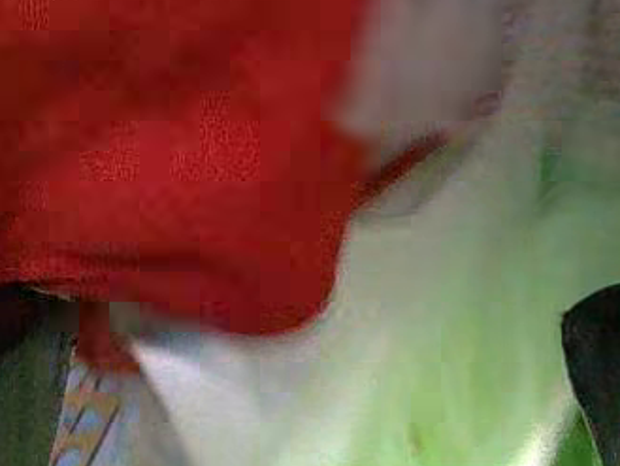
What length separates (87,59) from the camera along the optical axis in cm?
7.2

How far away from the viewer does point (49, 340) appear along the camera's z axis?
3.24 inches

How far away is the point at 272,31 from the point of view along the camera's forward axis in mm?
71

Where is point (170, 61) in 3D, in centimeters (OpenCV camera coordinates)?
(-1.2, -1.5, 6.5)

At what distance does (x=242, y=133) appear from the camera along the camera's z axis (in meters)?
0.07

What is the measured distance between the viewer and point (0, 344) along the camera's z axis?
0.07 meters

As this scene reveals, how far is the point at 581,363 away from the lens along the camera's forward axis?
10.3cm

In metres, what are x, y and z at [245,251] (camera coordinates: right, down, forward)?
(-0.007, 0.002, 0.079)

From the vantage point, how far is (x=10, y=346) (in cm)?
7.2

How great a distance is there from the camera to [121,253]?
3.09 inches

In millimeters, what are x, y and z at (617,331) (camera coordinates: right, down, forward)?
(36, 12, 92)

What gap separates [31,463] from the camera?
0.08 meters
